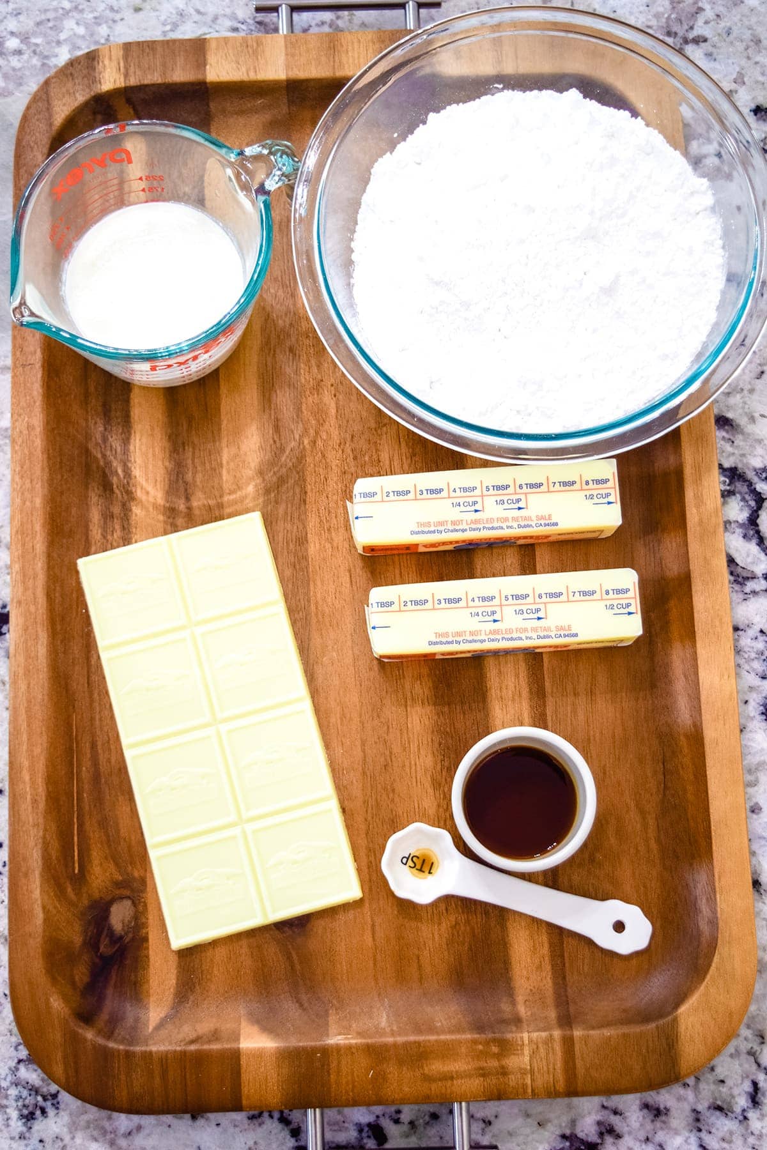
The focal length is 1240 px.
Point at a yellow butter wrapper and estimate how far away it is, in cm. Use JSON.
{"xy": [503, 615], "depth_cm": 54.5}
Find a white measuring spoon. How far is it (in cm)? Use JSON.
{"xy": [454, 873], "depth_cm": 54.1}
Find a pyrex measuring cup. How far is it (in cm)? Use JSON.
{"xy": [142, 182], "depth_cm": 54.5}
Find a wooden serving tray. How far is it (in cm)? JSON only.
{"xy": [372, 717], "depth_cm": 55.6}
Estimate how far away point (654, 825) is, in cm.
55.2
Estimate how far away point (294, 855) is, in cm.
54.8
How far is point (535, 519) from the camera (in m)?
0.544
